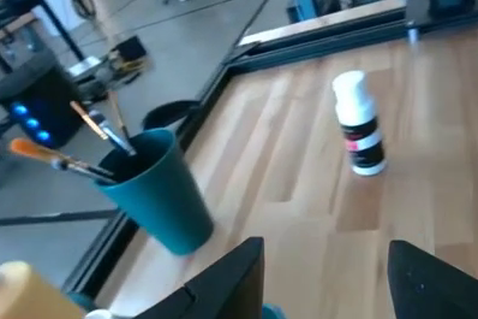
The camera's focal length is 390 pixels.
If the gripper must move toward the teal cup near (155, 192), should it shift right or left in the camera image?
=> Left
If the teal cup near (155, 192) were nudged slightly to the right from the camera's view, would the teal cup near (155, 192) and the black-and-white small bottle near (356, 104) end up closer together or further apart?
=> Closer together
